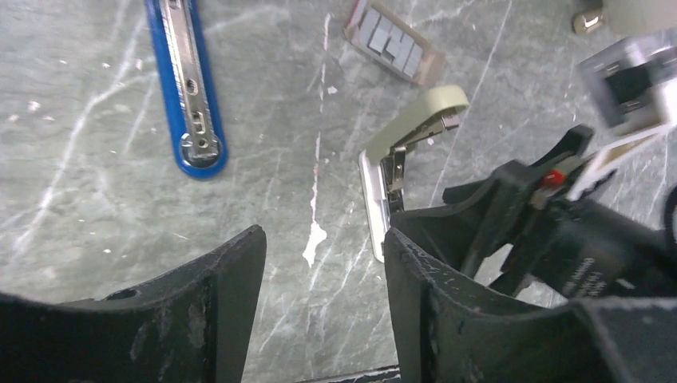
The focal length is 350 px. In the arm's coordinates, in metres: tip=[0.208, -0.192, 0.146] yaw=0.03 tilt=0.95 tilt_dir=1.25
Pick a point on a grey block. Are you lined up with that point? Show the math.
Grey block: at (407, 41)
Going straight down, the gripper lands at: (255, 212)
Error right in the image ≈ 0.137 m
Error up in the image ≈ 0.158 m
Image right, in the arm's axes = (cos(yaw), sin(yaw)) = (cos(0.03), sin(0.03)) = (1.000, 0.030)
Image up, in the arm's axes = (-sin(yaw), cos(yaw)) = (-0.030, 1.000)
Move = error right × image right + error up × image up = 0.137 × (1.000, 0.030) + 0.158 × (-0.030, 1.000) = (0.132, 0.162) m
Target = tip + move = (0.208, -0.192) + (0.132, 0.162) = (0.340, -0.030) m
Distance to move = √(0.132² + 0.162²) = 0.209 m
Lined up (within 0.02 m)? 0.209 ≥ 0.02, so no
